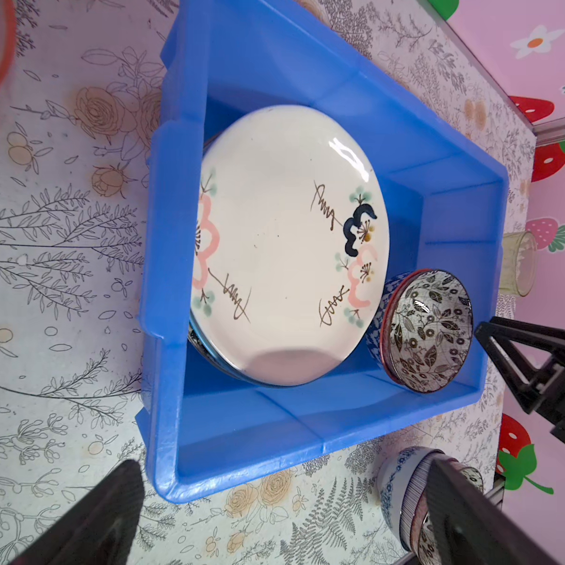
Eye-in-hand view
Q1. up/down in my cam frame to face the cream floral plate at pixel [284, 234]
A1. Up

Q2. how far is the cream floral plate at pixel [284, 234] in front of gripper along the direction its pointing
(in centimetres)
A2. 18.7 centimeters

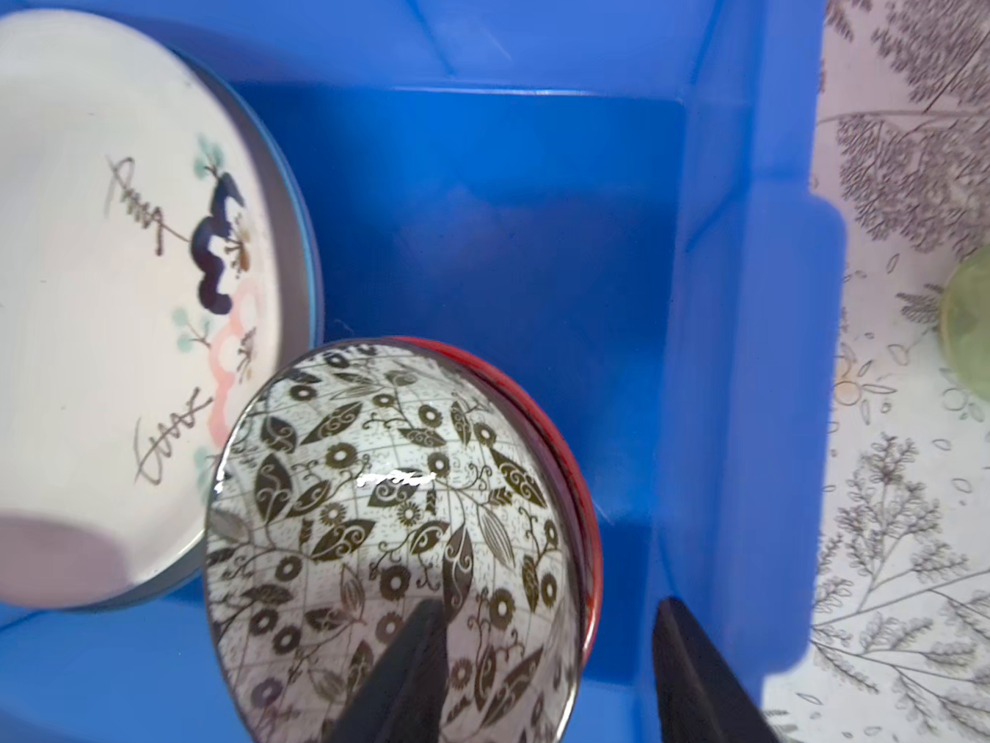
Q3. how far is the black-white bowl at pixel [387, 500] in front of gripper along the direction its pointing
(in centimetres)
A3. 7.3 centimeters

